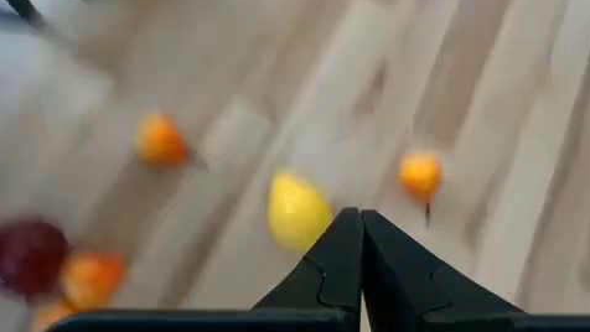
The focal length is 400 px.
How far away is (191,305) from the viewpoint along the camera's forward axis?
0.915ft

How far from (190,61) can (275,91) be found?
0.233ft

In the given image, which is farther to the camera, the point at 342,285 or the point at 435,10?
the point at 435,10

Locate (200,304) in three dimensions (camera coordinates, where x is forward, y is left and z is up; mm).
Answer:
(279, 64, -95)

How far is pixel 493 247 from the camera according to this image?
0.31 metres

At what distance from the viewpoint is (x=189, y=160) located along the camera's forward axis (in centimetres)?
30.2

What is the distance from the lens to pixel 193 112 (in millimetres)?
311

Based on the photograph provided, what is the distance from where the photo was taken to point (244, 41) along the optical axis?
329 mm

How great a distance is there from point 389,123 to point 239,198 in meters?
0.14

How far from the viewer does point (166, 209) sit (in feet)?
0.96

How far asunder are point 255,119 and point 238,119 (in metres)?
0.01

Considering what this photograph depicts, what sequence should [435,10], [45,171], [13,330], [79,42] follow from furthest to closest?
[435,10] → [79,42] → [45,171] → [13,330]

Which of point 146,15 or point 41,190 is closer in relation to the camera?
point 41,190

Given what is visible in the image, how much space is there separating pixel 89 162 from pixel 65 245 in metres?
0.06

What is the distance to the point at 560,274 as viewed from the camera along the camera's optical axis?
0.31 meters

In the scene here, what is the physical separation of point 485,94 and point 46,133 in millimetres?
350

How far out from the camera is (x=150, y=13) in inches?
12.86

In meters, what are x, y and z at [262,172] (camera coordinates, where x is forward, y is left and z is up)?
(0.305, 0.024, -0.005)

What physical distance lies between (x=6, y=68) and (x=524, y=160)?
0.41 metres

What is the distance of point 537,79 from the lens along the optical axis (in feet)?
1.15

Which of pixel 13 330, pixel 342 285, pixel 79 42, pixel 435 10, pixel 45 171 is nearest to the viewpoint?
pixel 342 285

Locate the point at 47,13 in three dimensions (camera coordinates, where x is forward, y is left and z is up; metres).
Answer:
(0.318, 0.191, 0.119)

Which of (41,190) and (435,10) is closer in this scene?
(41,190)
